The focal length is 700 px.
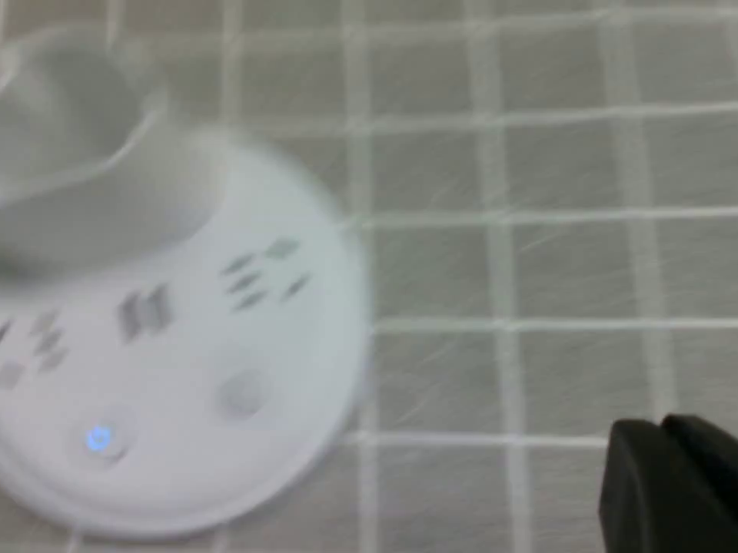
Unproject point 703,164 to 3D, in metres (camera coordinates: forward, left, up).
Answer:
(0.237, -0.115, 0.039)

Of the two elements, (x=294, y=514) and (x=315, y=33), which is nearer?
(x=294, y=514)

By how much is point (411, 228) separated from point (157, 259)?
3.37 inches

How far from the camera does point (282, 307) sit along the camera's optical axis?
23.1 cm

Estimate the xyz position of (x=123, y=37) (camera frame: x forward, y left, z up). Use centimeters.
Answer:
(27.0, 9.2, 9.0)

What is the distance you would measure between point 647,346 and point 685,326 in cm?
1.4

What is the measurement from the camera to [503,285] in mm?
234

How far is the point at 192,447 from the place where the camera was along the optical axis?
22.3 cm

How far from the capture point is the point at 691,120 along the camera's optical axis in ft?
0.792

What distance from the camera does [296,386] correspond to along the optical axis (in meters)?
0.225

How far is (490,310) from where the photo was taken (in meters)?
0.232

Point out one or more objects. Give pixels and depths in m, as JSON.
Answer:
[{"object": "desk lamp", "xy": [148, 346], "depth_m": 0.231}]

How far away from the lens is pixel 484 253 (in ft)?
0.778

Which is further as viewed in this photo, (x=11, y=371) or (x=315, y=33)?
(x=315, y=33)

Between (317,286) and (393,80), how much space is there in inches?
3.26

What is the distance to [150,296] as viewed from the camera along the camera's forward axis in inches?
9.19

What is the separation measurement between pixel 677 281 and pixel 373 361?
0.343 feet
